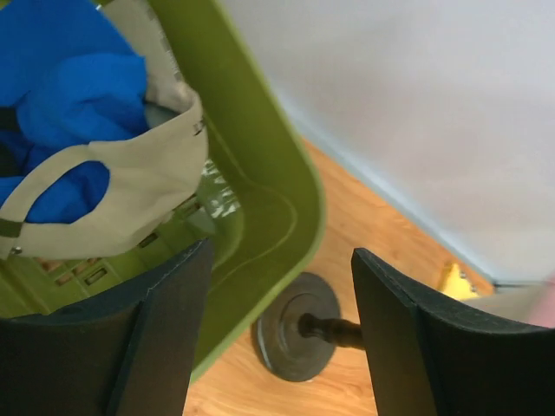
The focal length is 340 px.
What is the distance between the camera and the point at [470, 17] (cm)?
34.5 cm.

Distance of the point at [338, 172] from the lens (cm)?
60.3 cm.

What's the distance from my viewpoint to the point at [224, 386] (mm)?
433 mm.

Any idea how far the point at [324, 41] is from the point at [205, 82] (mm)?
168 mm.

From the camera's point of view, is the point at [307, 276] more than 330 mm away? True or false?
True.

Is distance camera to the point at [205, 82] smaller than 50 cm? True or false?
True.

